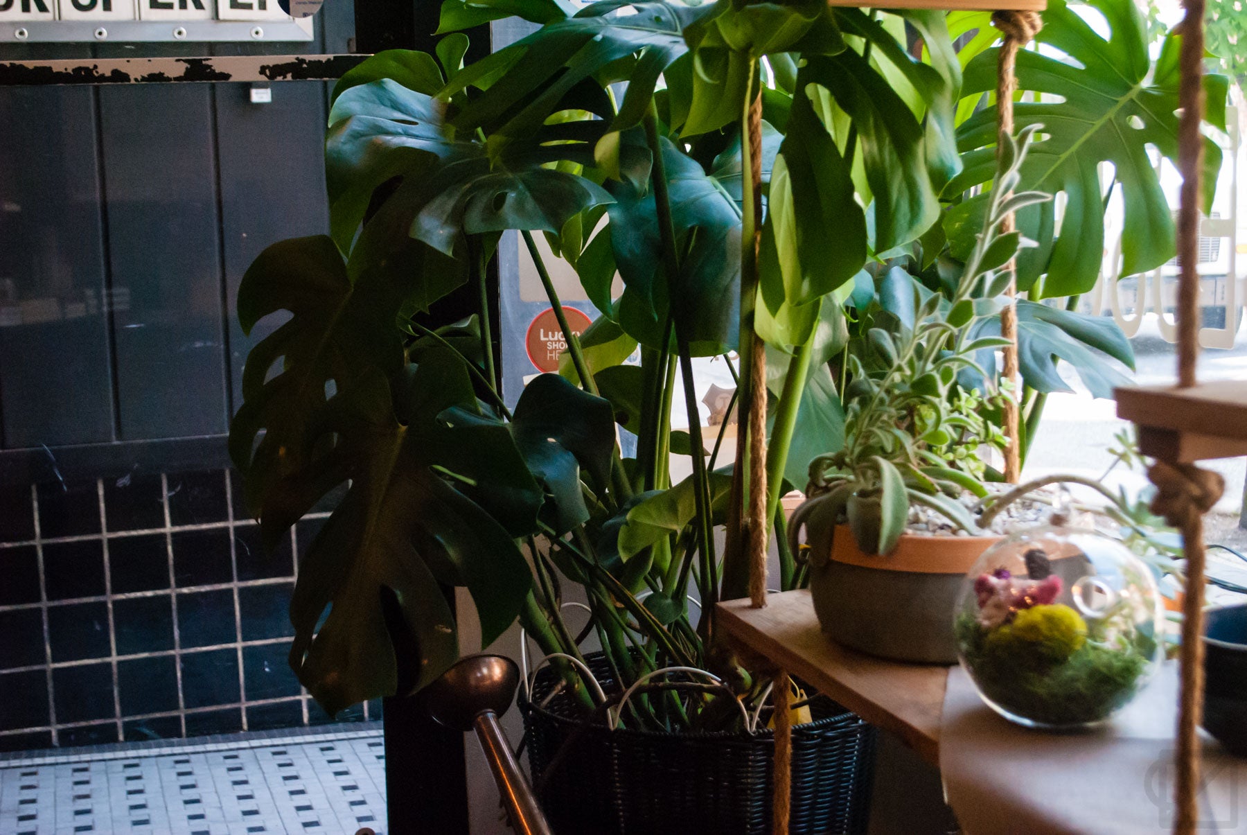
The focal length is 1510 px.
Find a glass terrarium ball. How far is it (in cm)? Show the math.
Position in the image: (1059, 626)
Opposite edges: (954, 628), (1161, 621)
Size in the image = √((1161 − 954)² + (628 − 621)²) = 207 px
Physical size ≈ 12.9 cm
Depth = focal length × physical size ÷ size in the image = 1510 × 12.9 ÷ 207 = 94.1 cm
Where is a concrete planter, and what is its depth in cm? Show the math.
Position in the image: (894, 594)
Opposite edges: (815, 599), (959, 590)
Size in the image = √((959 − 815)² + (599 − 590)²) = 144 px
Physical size ≈ 10.2 cm
Depth = focal length × physical size ÷ size in the image = 1510 × 10.2 ÷ 144 = 107.0 cm
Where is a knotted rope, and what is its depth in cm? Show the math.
Position in the image: (760, 397)
Opposite edges: (756, 607), (760, 90)
Size in the image = √((760 − 756)² + (607 − 90)²) = 517 px
Physical size ≈ 40.7 cm
Depth = focal length × physical size ÷ size in the image = 1510 × 40.7 ÷ 517 = 118.9 cm
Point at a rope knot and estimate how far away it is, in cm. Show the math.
Position in the image: (1184, 492)
Opposite edges: (1156, 493), (1223, 489)
Size in the image = √((1223 − 1156)² + (493 − 489)²) = 67 px
Physical size ≈ 3.5 cm
Depth = focal length × physical size ÷ size in the image = 1510 × 3.5 ÷ 67 = 78.9 cm
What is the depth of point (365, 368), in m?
1.339
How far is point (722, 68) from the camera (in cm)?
116.7
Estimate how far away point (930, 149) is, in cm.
119.0
